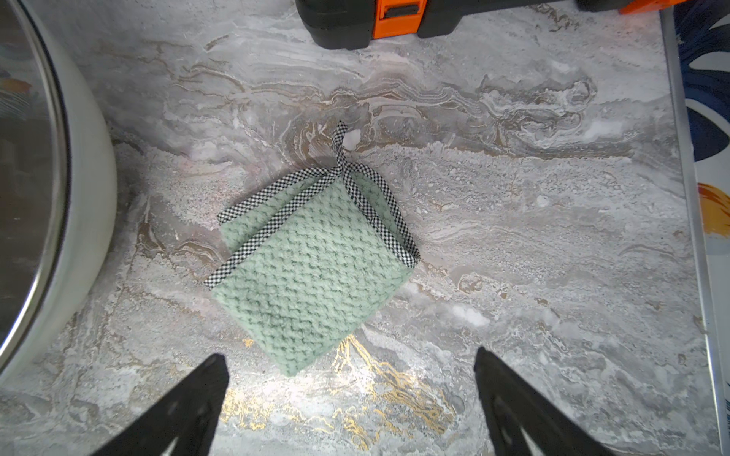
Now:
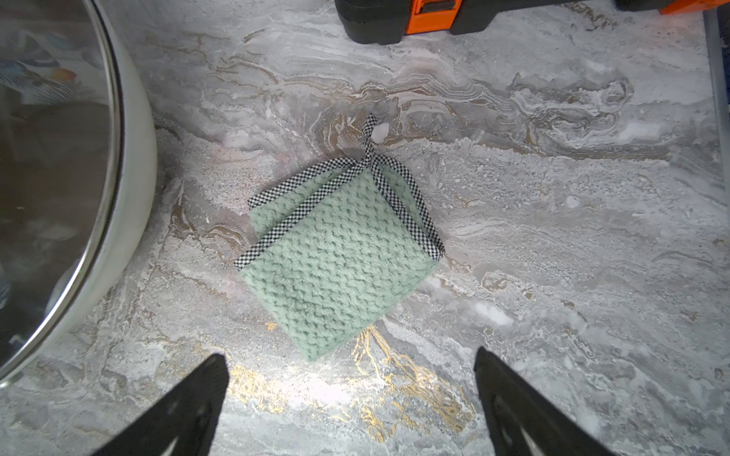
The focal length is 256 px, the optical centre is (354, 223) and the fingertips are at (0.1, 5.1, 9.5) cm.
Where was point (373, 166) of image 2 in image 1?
[345, 175]
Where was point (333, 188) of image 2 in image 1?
[305, 199]
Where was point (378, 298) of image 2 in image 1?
[355, 309]
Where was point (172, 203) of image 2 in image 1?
[138, 221]
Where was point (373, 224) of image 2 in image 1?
[347, 234]
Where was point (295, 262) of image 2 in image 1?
[270, 276]
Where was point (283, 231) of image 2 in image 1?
[254, 246]
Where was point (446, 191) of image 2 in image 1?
[420, 196]
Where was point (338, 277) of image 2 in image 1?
[314, 289]
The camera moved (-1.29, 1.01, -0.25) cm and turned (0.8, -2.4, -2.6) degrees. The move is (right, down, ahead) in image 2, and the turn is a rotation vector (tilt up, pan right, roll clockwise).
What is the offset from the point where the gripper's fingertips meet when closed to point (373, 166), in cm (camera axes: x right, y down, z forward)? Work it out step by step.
Match in image 1: (345, 175)
Lens distortion: small
Without the rotation = (345, 175) rotated by (-0.8, 2.4, 2.6) degrees = (358, 179)
Disparity in x = 358 − 373 = -15 px
Pixels from centre = 358 − 354 = 4 px
Depth = (focal length × move right − pixels from centre × move ahead) ÷ disparity = (256 × (-1.29) − 4 × (-0.25)) ÷ (-15) = (-330.24 − (-1)) ÷ (-15) = -329.24 ÷ (-15) = 21.9 cm
Right of the camera ≈ 1.7 cm
Down from the camera ≈ -4.5 cm
From the fingertips = (right, down, depth) − fingertips = (1.7, -4.5, 21.9) − (0.1, 5.1, 9.5) = (1.6, -9.6, 12.4) cm
Would closing now pinch that exact spot? no
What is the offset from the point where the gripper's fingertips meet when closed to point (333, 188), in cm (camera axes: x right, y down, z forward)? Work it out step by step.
Match in image 1: (305, 199)
Lens distortion: small
Without the rotation = (305, 199) rotated by (-0.8, 2.4, 2.6) degrees = (317, 201)
Disparity in x = 317 − 333 = -16 px
Pixels from centre = 317 − 354 = -37 px
Depth = (focal length × move right − pixels from centre × move ahead) ÷ disparity = (256 × (-1.29) − (-37) × (-0.25)) ÷ (-16) = (-330.24 − 9.25) ÷ (-16) = -339.49 ÷ (-16) = 21.2 cm
Right of the camera ≈ -1.7 cm
Down from the camera ≈ -2.7 cm
From the fingertips = (right, down, depth) − fingertips = (-1.7, -2.7, 21.2) − (0.1, 5.1, 9.5) = (-1.8, -7.8, 11.7) cm
Would closing now pinch that exact spot? no
